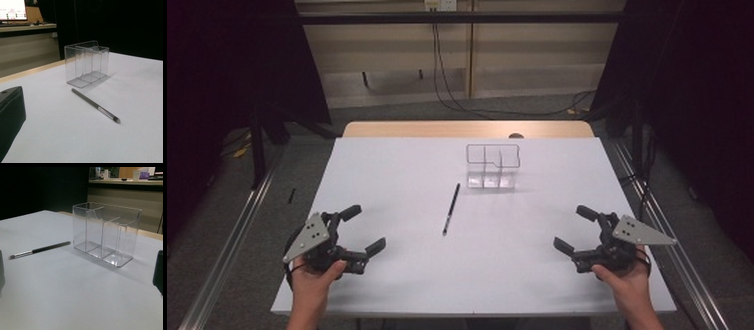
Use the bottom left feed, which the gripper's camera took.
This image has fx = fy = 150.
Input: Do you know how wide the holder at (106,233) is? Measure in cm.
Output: 12.9 centimeters.
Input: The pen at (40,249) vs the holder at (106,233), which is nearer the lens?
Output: The holder.
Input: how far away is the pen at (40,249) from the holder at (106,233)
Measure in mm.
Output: 157 millimeters.
